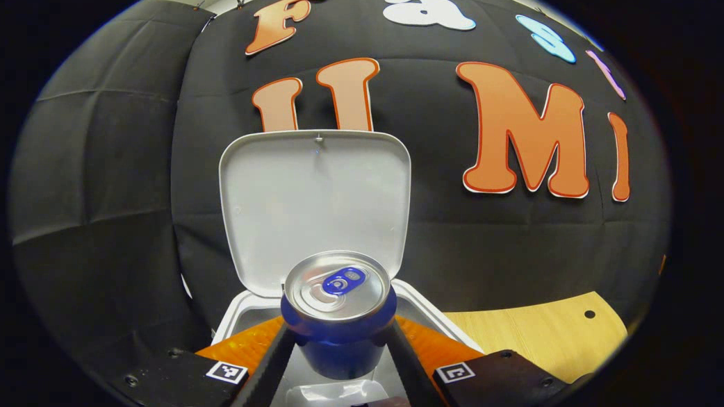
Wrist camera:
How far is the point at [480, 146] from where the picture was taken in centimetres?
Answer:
~39.3 centimetres.
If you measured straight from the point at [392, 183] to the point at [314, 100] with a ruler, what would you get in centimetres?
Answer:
~34.4 centimetres.
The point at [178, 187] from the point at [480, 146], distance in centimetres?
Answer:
~79.6 centimetres.
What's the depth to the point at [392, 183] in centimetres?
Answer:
~24.9 centimetres.
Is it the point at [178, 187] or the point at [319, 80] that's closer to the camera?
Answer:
The point at [319, 80].
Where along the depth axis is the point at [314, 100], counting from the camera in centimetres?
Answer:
~45.0 centimetres.
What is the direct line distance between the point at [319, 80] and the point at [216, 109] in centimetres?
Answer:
~33.6 centimetres.
